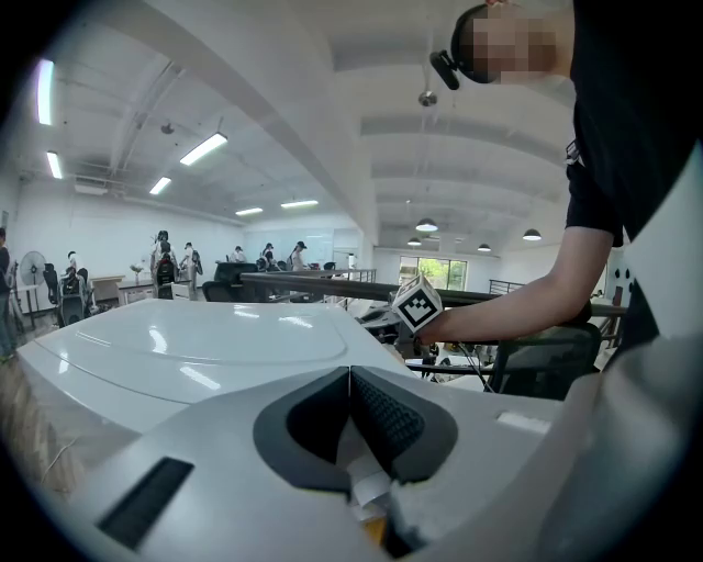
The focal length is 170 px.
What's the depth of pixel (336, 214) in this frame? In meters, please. That's 5.245 m.
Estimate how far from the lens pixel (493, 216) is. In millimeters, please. The depth is 4511 mm.
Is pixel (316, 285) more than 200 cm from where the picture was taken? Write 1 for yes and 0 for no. 0
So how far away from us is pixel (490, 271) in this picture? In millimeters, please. I'd say 5096 mm.
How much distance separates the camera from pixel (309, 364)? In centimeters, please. Depth: 14.1 cm.
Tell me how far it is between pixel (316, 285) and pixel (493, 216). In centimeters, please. Looks like 668.2 cm.
